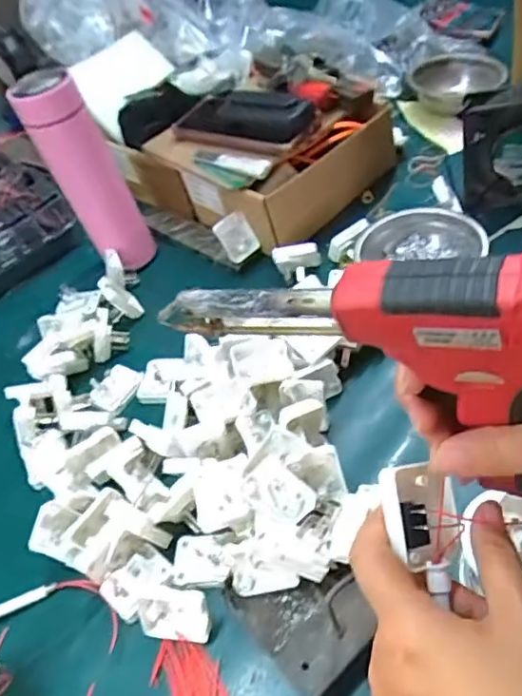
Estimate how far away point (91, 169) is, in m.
0.590
